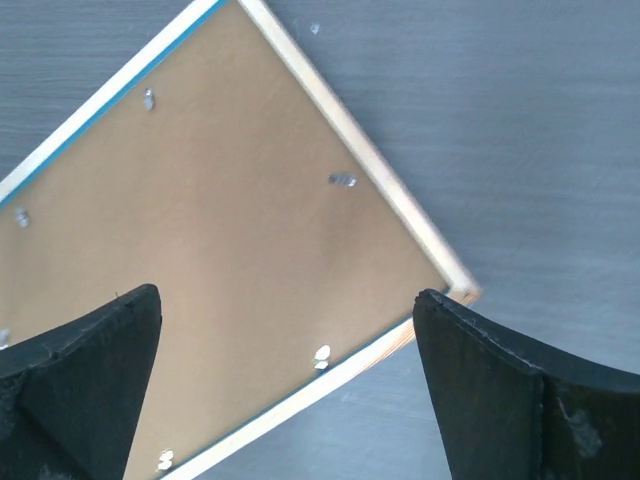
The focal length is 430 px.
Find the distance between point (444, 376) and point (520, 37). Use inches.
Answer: 12.1 in
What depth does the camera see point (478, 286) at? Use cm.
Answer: 34.2 cm
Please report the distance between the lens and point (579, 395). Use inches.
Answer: 2.6 in
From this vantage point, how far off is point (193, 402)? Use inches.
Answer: 14.9 in
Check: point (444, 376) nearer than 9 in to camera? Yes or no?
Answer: Yes
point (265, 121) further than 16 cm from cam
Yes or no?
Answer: Yes
